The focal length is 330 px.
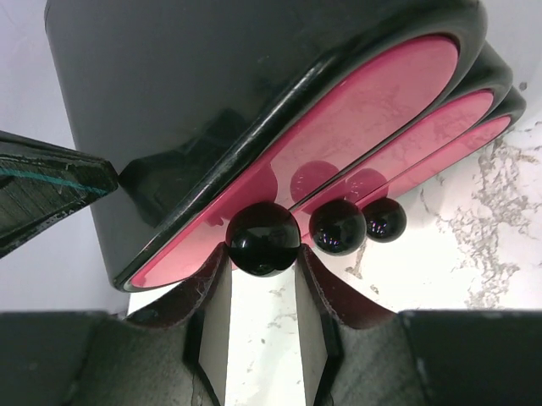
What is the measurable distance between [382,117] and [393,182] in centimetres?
9.4

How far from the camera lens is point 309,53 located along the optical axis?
8.3cm

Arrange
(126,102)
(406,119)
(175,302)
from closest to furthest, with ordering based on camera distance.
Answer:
(175,302), (406,119), (126,102)

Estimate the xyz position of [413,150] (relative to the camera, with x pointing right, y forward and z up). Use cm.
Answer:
(6.7, 15.4, 2.5)

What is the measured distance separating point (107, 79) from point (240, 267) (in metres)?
0.113

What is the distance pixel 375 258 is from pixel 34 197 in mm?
227

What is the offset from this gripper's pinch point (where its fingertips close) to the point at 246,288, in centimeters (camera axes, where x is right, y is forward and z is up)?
(-2.3, 21.6, -7.2)

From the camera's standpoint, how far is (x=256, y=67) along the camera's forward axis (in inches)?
3.75

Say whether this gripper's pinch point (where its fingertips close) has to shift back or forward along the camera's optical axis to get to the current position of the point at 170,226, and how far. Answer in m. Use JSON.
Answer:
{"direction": "back", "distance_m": 0.024}

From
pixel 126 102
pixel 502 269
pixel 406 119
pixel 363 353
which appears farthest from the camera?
pixel 502 269

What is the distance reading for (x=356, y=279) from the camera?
0.275m

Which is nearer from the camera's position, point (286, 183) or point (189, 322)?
point (189, 322)

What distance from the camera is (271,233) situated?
4.97 inches

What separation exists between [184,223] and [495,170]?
0.196m

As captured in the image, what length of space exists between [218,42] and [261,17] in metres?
0.019

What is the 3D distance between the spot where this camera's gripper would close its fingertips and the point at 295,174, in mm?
42

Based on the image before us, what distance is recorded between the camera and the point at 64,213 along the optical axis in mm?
133

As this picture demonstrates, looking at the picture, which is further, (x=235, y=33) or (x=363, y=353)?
(x=235, y=33)

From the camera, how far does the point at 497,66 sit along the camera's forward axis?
4.88 inches

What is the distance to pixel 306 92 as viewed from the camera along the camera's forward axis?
0.084 metres

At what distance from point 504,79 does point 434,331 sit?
0.441 feet

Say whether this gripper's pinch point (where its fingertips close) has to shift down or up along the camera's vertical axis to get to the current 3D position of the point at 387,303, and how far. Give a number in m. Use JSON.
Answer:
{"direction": "down", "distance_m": 0.057}

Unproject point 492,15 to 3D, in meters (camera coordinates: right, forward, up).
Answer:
(0.140, 0.205, 0.118)

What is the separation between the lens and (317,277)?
0.334ft

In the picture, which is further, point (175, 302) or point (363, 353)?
point (175, 302)

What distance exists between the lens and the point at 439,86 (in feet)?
0.344

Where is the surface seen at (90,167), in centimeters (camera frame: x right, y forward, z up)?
(-7.4, 13.5, 1.5)
